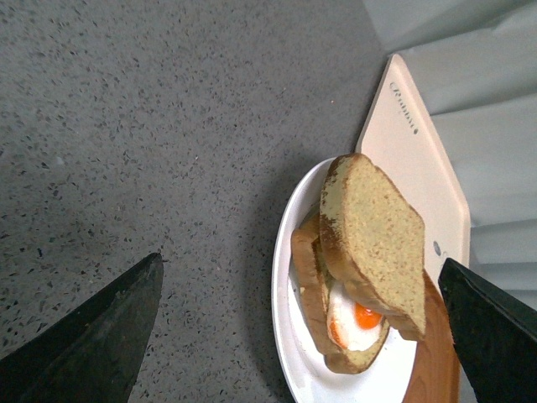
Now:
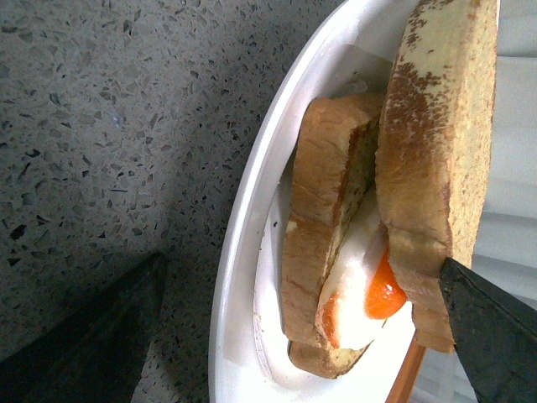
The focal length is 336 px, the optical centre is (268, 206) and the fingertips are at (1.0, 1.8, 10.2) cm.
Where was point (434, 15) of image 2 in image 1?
[330, 189]
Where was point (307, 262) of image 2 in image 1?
[315, 306]
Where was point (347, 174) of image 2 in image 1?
[317, 260]
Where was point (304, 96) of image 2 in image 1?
[289, 231]
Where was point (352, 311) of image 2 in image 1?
[348, 327]
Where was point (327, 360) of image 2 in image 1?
[347, 360]
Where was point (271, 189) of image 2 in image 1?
[285, 275]
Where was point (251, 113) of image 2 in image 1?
[267, 241]
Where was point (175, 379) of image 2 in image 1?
[266, 382]
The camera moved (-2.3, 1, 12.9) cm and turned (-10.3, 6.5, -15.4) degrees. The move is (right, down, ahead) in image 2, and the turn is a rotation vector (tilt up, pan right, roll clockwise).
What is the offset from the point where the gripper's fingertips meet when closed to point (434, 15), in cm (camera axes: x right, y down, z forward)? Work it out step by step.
Same point in image 1: (330, 189)
Lens distortion: small
Corrected for the turn = (330, 189) rotated by (10.3, -6.5, 15.4) degrees = (303, 141)
Parallax in x = 303 - 434 = -131 px
Pixels from centre = 303 - 268 = 35 px
Depth = (focal length × move right - pixels from centre × move ahead) / parallax = (336 × (-2.3) - 35 × 12.9) / (-131) = (-772.8 - 451.5) / (-131) = -1224.3 / (-131) = 9.3 cm
Right of the camera = (x - centre x) × depth / focal length = (434 - 268) × 9.3 / 336 = 4.6 cm
Down from the camera = (y - centre y) × depth / focal length = (15 - 206) × 9.3 / 336 = -5.3 cm
Offset = (right, down, depth) - fingertips = (4.6, -5.3, 9.3) - (1.0, 1.8, 10.2) = (3.6, -7.1, -0.9) cm
Between the fingers? no
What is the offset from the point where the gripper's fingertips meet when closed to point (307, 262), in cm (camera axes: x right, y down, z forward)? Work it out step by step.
Same point in image 1: (315, 306)
Lens distortion: small
Corrected for the turn = (315, 306) rotated by (10.3, -6.5, 15.4) degrees = (257, 247)
Parallax in x = 257 - 307 = -50 px
Pixels from centre = 257 - 268 = -11 px
Depth = (focal length × move right - pixels from centre × move ahead) / parallax = (336 × (-2.3) - (-11) × 12.9) / (-50) = (-772.8 - (-141.9)) / (-50) = -630.9 / (-50) = 12.6 cm
Right of the camera = (x - centre x) × depth / focal length = (307 - 268) × 12.6 / 336 = 1.5 cm
Down from the camera = (y - centre y) × depth / focal length = (262 - 206) × 12.6 / 336 = 2.1 cm
Offset = (right, down, depth) - fingertips = (1.5, 2.1, 12.6) - (1.0, 1.8, 10.2) = (0.5, 0.3, 2.4) cm
Between the fingers? no
